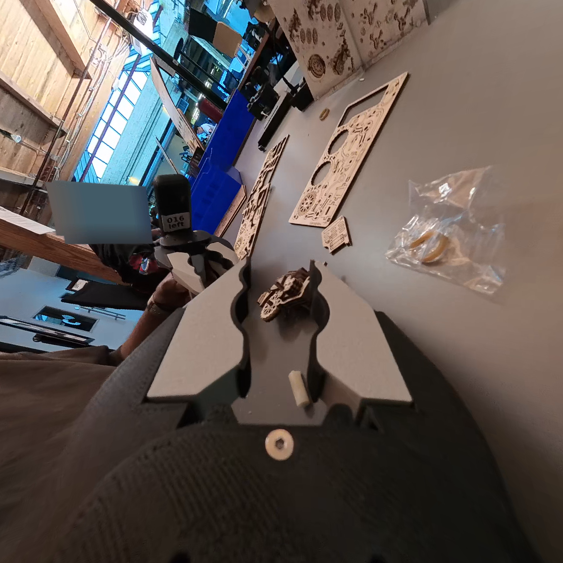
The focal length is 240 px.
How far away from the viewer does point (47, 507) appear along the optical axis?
0.563 ft

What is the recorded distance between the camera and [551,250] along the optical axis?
0.322ft

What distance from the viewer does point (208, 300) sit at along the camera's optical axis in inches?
3.84

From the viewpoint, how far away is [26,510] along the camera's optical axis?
0.167 meters

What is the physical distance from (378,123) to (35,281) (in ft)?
21.688

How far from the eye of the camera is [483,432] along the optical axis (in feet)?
0.307

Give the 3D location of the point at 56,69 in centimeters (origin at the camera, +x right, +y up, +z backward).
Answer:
(-401.2, 377.6, -421.6)

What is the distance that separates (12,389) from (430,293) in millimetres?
415

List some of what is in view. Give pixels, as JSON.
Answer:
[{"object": "clear plastic bag", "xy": [447, 232]}]

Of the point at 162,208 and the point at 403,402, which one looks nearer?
the point at 403,402

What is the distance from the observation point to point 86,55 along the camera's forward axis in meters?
4.572

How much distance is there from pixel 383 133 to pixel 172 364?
260mm

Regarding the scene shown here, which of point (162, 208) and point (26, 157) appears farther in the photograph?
point (26, 157)

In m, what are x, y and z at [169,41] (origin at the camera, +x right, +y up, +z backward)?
(-2.243, 4.782, -4.712)

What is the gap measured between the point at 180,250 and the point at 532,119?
1.113ft

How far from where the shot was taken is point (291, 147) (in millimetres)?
436

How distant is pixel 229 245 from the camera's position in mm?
341
